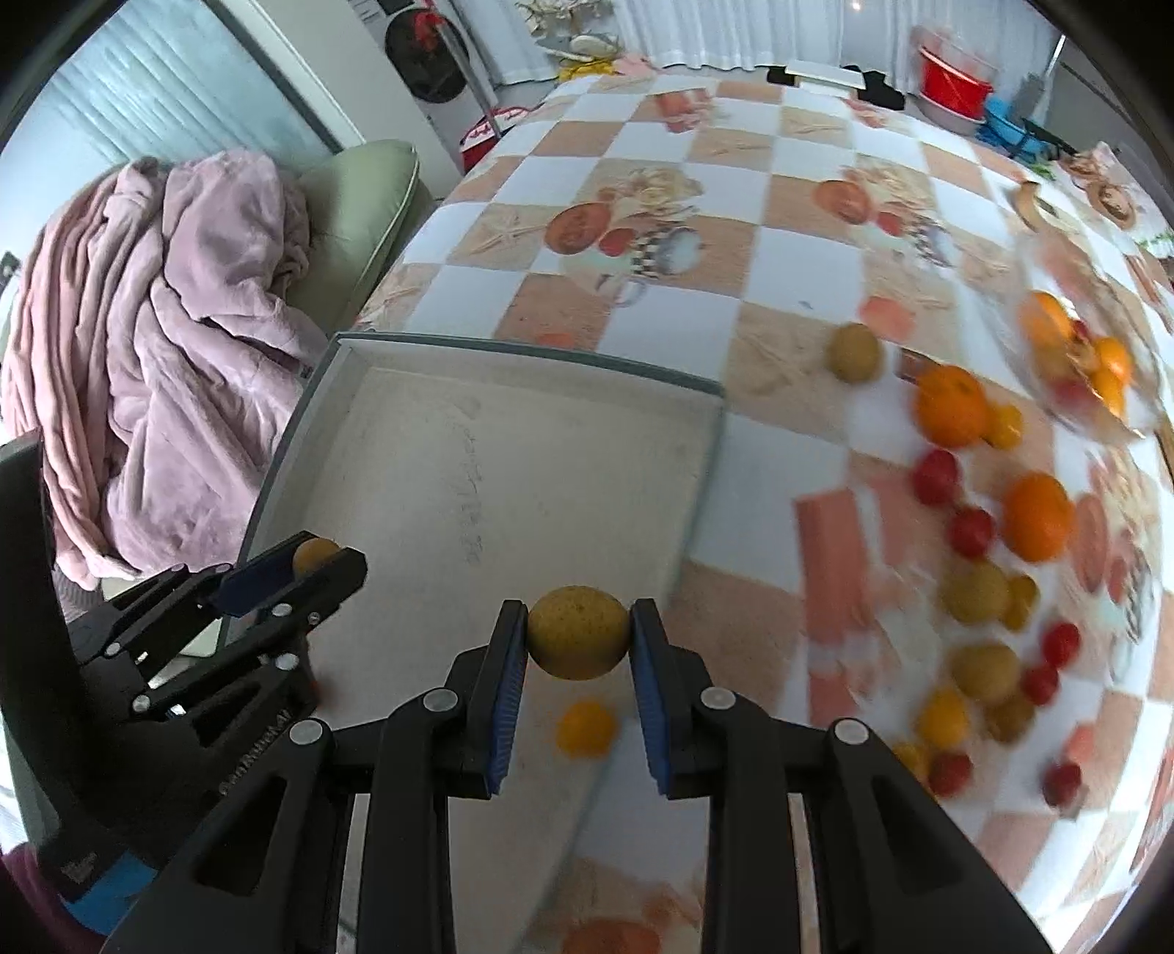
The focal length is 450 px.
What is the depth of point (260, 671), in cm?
9.9
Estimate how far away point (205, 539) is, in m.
0.444
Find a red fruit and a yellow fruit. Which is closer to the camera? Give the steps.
Red fruit: pixel (935, 478), depth ≈ 13.5 cm
Yellow fruit: pixel (577, 630), depth ≈ 10.7 cm
Compare the depths: 10.7 < 13.5
Answer: yellow fruit
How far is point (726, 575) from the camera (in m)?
0.165
